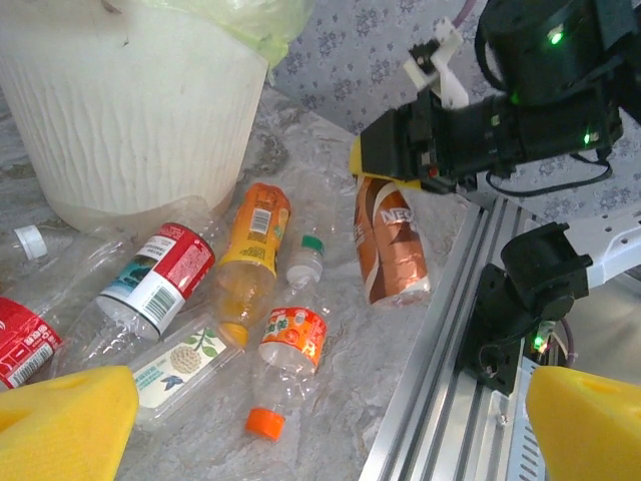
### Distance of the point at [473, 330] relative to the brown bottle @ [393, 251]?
8.8 in or so.

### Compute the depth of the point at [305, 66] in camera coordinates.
31.1 in, roughly.

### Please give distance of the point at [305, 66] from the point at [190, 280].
22.9 in

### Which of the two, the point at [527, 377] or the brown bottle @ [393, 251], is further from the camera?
The point at [527, 377], it's more distant.

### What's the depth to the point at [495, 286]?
Around 21.6 in.

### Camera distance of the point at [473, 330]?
About 19.1 in from the camera.

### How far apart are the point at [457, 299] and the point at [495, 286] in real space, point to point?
My estimate is 2.6 in.

